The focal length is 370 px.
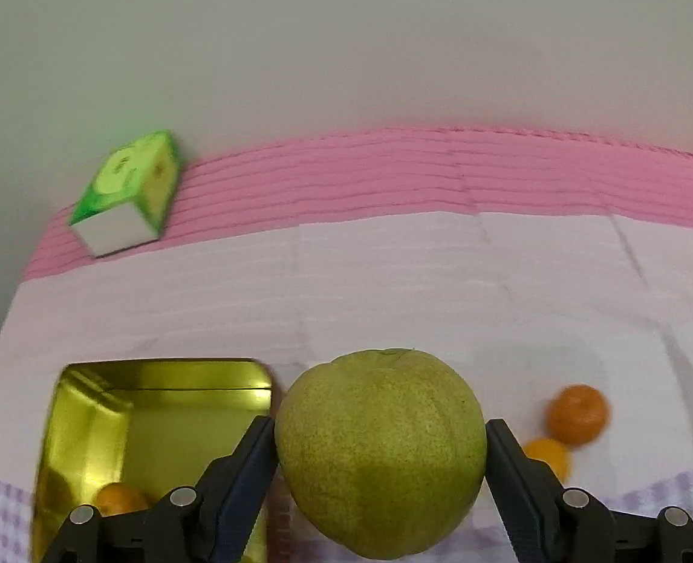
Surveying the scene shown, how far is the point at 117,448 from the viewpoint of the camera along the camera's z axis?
21.5cm

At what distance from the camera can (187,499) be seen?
0.07 meters

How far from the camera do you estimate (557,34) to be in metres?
0.29

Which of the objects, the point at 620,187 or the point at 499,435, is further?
the point at 620,187

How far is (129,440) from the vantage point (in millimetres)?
218

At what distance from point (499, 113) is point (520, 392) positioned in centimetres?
31.8

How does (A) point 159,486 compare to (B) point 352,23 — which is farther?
(B) point 352,23

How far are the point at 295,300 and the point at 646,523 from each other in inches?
10.04

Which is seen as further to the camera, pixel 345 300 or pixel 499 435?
pixel 345 300

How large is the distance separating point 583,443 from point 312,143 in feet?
1.28

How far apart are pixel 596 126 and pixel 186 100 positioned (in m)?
0.49

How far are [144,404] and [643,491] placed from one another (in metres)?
0.36

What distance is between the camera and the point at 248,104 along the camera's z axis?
0.37 metres

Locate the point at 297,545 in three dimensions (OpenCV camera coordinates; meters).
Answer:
(-0.032, 0.148, 0.172)

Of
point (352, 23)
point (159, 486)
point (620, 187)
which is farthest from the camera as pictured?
point (620, 187)

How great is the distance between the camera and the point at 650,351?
0.22 m

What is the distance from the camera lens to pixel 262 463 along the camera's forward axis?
94 mm

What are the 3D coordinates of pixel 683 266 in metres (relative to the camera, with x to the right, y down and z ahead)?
(0.339, -0.028, 0.262)

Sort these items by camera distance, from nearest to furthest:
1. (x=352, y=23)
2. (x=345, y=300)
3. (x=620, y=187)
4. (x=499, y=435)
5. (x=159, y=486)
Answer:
(x=499, y=435) → (x=159, y=486) → (x=345, y=300) → (x=352, y=23) → (x=620, y=187)

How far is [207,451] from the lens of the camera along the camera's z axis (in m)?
0.21

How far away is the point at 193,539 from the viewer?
61 mm

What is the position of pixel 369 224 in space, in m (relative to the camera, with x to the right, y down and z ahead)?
(0.019, -0.050, 0.321)

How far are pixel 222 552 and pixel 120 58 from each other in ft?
1.48
